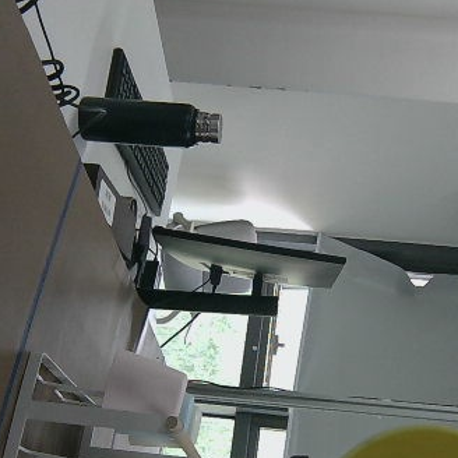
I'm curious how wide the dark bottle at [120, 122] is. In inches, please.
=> ~2.6 in.
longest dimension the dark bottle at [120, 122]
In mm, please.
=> ~229 mm.
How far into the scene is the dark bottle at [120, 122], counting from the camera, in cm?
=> ~104.0 cm.
